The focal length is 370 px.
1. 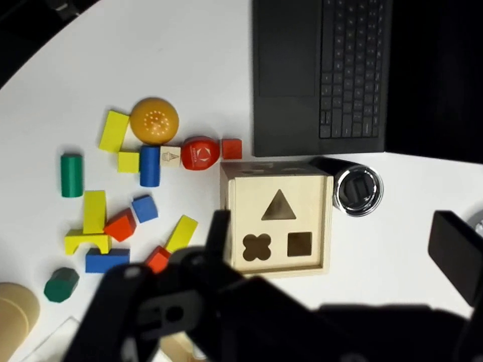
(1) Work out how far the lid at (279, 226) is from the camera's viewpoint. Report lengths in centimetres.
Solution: about 48.7 centimetres
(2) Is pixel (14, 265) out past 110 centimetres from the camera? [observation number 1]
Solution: no
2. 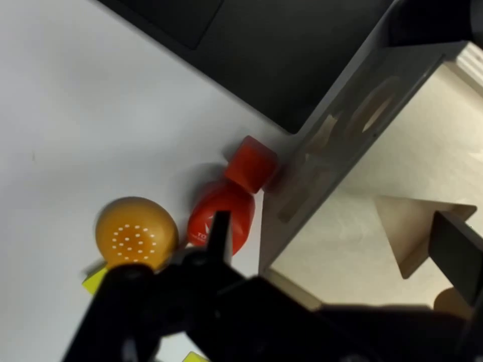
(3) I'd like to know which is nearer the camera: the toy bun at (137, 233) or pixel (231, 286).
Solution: pixel (231, 286)
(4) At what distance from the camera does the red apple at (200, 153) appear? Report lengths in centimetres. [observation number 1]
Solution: about 54.0 centimetres
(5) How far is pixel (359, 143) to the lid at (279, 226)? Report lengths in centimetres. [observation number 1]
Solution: about 22.6 centimetres
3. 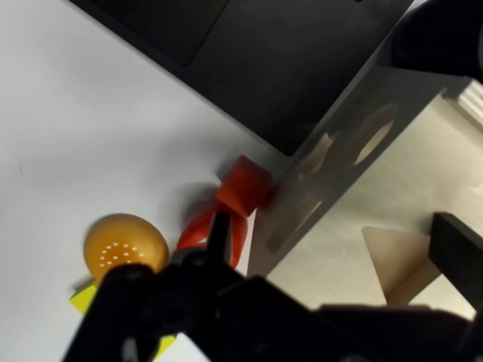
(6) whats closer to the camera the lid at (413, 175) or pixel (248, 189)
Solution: the lid at (413, 175)
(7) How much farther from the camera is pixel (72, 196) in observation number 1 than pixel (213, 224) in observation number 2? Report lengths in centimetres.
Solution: 41.3 centimetres
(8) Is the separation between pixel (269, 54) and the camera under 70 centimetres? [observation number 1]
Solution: yes
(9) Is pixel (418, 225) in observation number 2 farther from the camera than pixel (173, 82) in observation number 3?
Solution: no
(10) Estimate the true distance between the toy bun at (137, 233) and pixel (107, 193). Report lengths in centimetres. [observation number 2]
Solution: about 4.3 centimetres
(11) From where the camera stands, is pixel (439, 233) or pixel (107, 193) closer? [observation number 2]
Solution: pixel (439, 233)
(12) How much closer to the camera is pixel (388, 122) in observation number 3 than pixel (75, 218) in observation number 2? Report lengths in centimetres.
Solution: 16.3 centimetres
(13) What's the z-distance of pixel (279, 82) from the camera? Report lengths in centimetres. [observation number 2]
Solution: about 26.2 centimetres
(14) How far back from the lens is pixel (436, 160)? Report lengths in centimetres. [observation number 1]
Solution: about 65.0 centimetres
